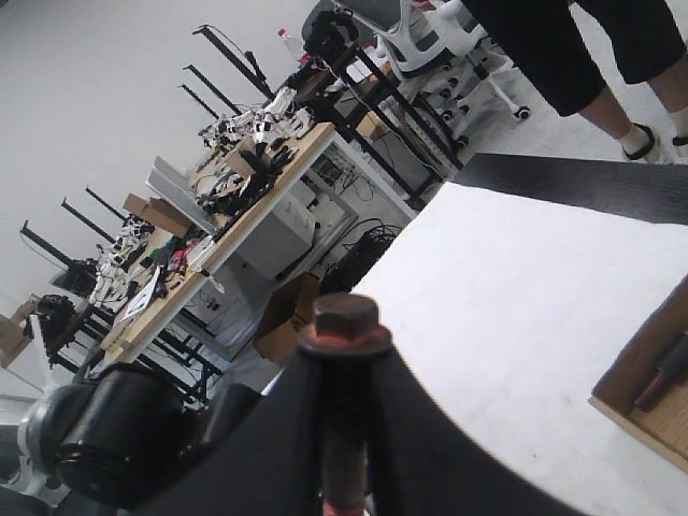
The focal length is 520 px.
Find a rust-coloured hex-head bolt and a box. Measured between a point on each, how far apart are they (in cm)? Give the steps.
Rust-coloured hex-head bolt: at (347, 328), depth ≈ 10.4 cm
Box: at (287, 312), depth ≈ 243.2 cm
Difference in the image plane ≈ 43.8 cm
Depth difference = 243.2 - 10.4 = 232.8 cm
Distance = √(difference in the image plane² + depth difference²) = √(43.8² + 232.8²) = 236.9 cm
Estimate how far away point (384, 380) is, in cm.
9.6
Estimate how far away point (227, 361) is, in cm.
319.2
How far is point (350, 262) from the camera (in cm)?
230.6
